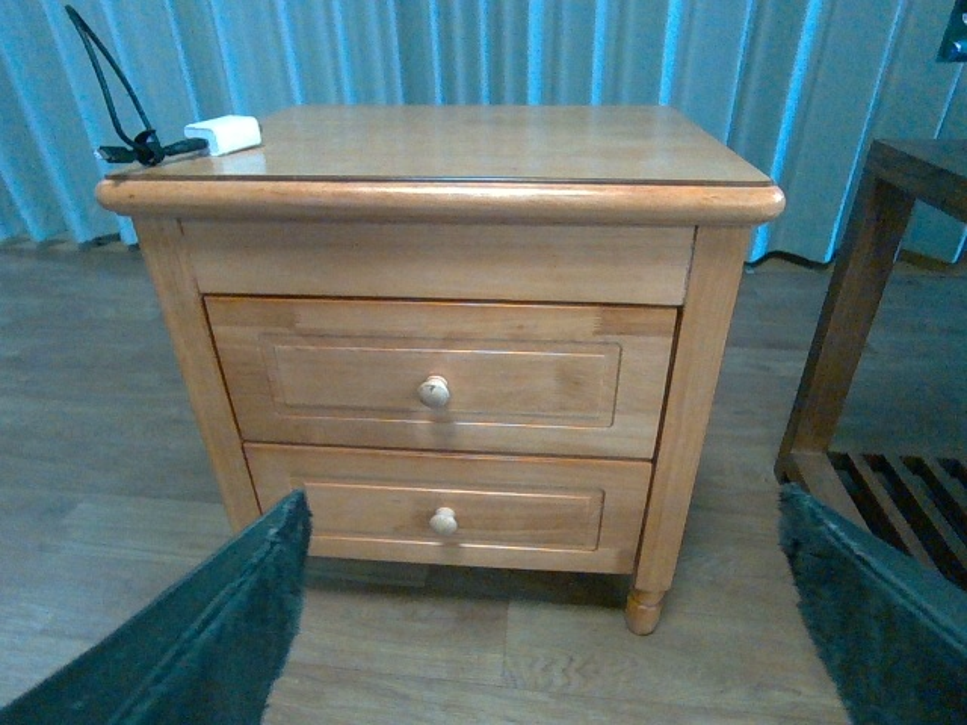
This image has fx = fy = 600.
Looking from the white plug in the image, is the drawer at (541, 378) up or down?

down

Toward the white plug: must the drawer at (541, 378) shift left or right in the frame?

left

